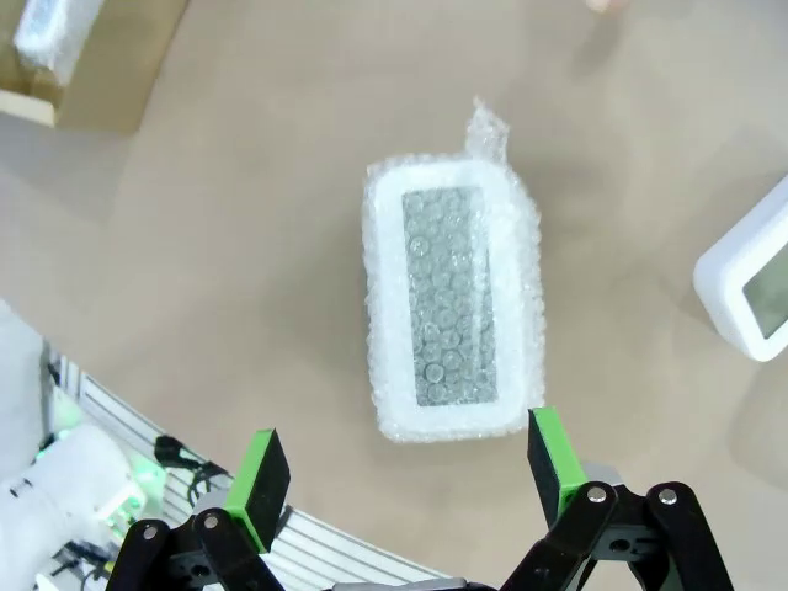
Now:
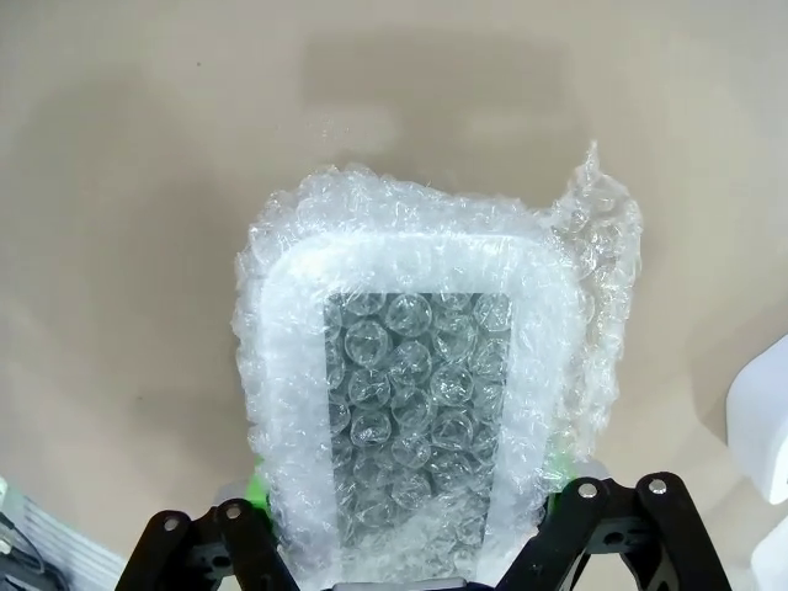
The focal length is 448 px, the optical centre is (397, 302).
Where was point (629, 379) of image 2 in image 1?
[600, 276]
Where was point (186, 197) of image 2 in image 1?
[323, 204]
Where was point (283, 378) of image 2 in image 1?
[373, 241]
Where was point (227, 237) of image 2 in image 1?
[346, 221]
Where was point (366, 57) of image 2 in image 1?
[400, 123]
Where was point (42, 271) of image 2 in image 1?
[236, 259]
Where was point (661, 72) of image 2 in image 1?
[552, 87]
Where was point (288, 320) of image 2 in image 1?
[373, 216]
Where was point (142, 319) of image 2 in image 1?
[300, 277]
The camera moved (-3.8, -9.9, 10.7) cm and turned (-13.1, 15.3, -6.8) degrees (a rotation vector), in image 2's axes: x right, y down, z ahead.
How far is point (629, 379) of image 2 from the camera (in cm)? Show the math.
In image 1: (600, 276)
Lens distortion: too large to triangulate
Depth ≈ 16.8 cm
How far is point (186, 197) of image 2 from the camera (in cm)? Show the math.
In image 1: (323, 204)
Lens distortion: too large to triangulate
Depth ≈ 13.0 cm
